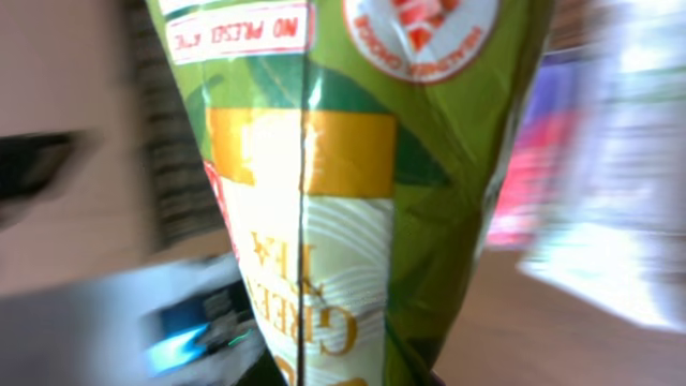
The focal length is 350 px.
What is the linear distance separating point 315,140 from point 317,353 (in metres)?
0.042

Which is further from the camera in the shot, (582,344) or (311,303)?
(582,344)

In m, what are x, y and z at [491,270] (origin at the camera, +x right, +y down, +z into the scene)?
(0.147, 0.077, 0.335)

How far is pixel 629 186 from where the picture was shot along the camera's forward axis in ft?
0.702

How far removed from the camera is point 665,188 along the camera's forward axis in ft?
0.658

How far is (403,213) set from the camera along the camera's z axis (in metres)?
0.067

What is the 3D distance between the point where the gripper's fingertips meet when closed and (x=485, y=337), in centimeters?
31.9

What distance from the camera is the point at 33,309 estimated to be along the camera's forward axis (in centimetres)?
143.7

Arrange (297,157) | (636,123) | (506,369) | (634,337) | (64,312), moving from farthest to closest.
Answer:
(64,312) → (506,369) → (634,337) → (636,123) → (297,157)

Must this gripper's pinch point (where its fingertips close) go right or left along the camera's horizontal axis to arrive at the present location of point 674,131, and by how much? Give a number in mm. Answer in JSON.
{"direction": "right", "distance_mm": 187}

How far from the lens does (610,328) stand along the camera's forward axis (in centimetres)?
24.0

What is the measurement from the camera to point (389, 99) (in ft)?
0.203

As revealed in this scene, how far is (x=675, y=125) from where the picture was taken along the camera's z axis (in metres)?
0.192

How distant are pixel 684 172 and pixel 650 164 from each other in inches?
0.59

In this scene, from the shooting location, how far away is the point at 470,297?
36.8cm

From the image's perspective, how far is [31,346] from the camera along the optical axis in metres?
1.455

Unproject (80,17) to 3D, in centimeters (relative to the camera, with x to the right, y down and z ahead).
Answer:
(-41.0, -27.5, 54.5)

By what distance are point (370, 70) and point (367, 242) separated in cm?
3.2

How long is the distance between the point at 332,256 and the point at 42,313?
1.934 metres

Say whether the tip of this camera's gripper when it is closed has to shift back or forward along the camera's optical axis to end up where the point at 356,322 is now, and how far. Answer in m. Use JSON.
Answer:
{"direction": "back", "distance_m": 0.025}

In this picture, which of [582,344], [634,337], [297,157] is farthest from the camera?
[582,344]

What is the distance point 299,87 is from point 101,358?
6.557 feet

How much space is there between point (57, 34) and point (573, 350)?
77.5 cm

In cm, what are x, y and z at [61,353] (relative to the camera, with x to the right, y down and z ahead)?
(-121.3, 70.5, 150.0)

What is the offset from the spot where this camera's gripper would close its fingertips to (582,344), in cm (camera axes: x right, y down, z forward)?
(18.3, 8.1, 16.5)

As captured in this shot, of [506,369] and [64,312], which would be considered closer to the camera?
[506,369]

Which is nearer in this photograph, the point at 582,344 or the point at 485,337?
the point at 582,344
